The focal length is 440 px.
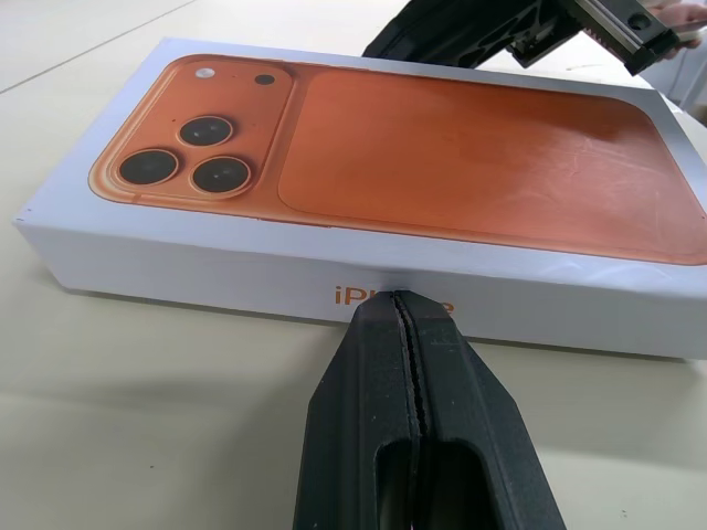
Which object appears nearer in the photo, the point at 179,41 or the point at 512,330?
the point at 512,330

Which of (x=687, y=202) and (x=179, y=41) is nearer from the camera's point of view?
(x=687, y=202)

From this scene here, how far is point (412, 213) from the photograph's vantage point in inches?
4.03

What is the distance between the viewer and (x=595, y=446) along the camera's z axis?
4.04 inches

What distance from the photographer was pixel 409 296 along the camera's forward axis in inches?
3.48

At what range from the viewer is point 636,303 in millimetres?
94

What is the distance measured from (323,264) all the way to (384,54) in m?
0.105

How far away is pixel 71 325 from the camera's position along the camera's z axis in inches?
4.61

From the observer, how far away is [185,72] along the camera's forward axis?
5.50 inches

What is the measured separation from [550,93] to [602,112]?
0.017 m

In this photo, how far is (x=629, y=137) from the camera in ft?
0.419

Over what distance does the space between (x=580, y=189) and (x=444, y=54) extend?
7.8 centimetres

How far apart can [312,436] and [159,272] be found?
0.062 metres

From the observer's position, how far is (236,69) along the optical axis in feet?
0.464

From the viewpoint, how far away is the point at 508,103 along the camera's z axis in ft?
0.446

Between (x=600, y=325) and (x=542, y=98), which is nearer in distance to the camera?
(x=600, y=325)

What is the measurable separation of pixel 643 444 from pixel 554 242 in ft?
0.181

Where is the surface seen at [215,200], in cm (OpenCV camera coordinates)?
(-3.3, -1.6, 10.3)

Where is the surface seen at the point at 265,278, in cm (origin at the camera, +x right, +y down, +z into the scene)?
(-2.0, 0.3, 9.9)

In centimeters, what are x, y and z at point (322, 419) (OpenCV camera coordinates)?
(-0.5, 2.2, 6.2)

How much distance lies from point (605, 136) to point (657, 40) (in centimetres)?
3.4
